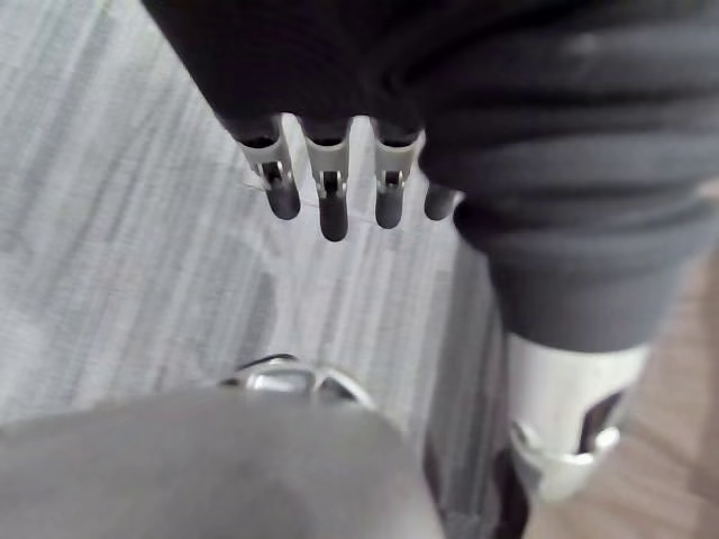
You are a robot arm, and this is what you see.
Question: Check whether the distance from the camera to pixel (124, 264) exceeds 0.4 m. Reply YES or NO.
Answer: YES

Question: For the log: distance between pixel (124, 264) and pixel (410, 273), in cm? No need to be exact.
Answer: 48 cm

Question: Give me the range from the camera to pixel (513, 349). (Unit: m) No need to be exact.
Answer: 0.09 m

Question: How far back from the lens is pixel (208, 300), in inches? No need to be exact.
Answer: 22 in

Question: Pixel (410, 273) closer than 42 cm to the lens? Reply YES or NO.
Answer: NO

